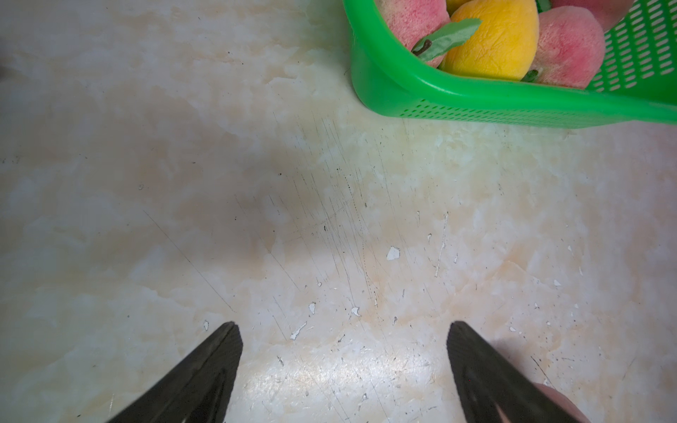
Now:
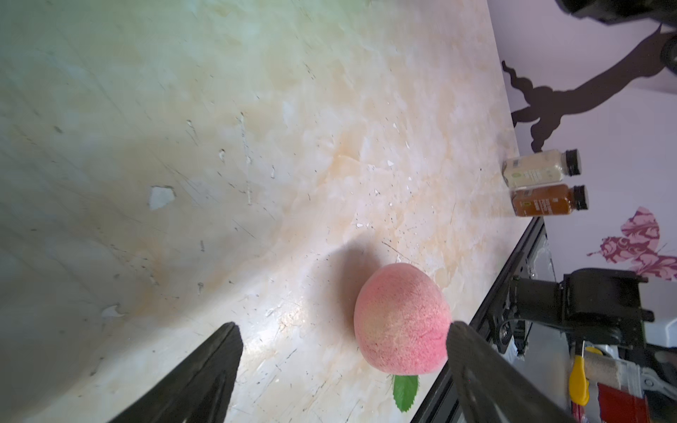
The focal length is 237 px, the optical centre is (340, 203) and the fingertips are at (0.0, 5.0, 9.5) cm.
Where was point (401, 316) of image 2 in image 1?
out of view
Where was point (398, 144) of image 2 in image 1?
[570, 267]
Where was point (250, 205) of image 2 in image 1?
[436, 277]
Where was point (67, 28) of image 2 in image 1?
[383, 155]
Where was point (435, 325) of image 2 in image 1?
out of view
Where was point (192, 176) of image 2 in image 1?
[410, 246]
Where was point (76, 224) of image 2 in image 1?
[357, 255]
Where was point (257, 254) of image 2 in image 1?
[431, 314]
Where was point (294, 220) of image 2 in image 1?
[461, 300]
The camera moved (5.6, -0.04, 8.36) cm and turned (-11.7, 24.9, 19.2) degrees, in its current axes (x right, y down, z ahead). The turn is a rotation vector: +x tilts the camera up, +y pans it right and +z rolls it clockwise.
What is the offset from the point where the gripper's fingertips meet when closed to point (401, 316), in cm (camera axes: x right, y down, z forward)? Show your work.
In image 1: out of view, so can't triangulate
Depth ≈ 15.5 cm
Right of the camera ≈ 3.9 cm
Down from the camera ≈ 6.9 cm
From the fingertips = (right, down, depth) - fingertips = (3.9, 6.9, 15.5) - (0.0, 5.0, 9.5) = (3.9, 1.9, 6.0) cm
Between the fingers? no
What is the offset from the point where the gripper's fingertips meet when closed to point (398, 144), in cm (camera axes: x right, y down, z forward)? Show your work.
In image 1: (570, 267)
Lens distortion: small
With the camera's turn undone = (570, 267) rotated by (11.7, -24.9, -19.2) degrees = (422, 163)
Disparity in x = 422 - 398 = 24 px
Pixels from centre = 422 - 340 = 82 px
Depth = (focal length · move right - pixels from centre · move ahead) / disparity = (237 · 5.6 - 82 · 8.36) / 24 = (1327.2 - 685.52) / 24 = 641.68 / 24 = 26.7 cm
Right of the camera ≈ 6.5 cm
Down from the camera ≈ -6.3 cm
From the fingertips = (right, down, depth) - fingertips = (6.5, -6.3, 26.7) - (0.0, 5.0, 9.5) = (6.5, -11.3, 17.2) cm
Between the fingers? no
